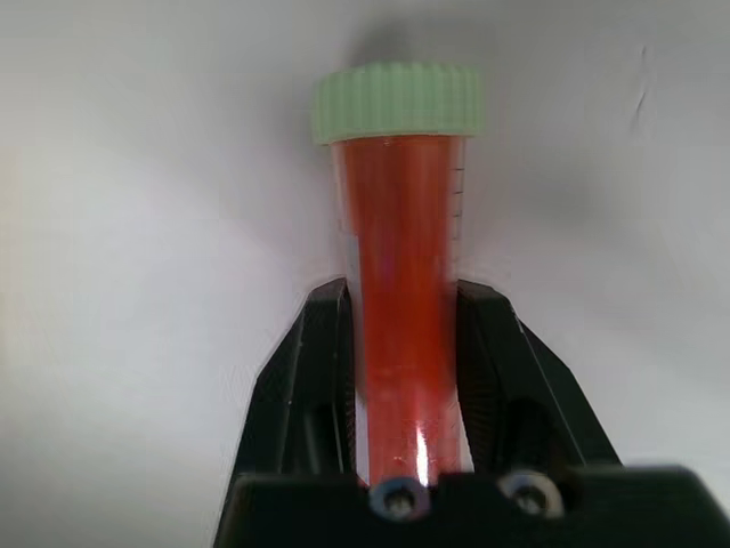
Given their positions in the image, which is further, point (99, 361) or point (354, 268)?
point (99, 361)

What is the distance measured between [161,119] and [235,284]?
42 millimetres

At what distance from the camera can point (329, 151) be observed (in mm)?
102

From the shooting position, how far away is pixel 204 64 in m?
0.10

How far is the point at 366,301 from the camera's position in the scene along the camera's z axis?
86mm

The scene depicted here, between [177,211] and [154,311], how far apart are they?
0.03 m

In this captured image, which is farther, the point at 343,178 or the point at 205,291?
the point at 205,291

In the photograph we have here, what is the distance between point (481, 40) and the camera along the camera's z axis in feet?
0.31

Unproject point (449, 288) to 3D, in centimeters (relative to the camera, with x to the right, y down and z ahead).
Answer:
(1.7, 0.3, 8.7)

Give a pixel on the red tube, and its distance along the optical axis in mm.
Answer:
(399, 230), 79 mm

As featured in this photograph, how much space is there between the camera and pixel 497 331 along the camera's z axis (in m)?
0.07

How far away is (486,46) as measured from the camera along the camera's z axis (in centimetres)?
9.5

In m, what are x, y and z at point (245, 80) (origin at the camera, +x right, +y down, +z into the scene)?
(-0.026, -0.043, 0.100)

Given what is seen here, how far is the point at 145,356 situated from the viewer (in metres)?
0.12

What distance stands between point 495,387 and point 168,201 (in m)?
0.09

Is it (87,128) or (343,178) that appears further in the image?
(87,128)

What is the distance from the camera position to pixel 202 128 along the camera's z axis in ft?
0.34

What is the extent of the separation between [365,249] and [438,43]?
47mm
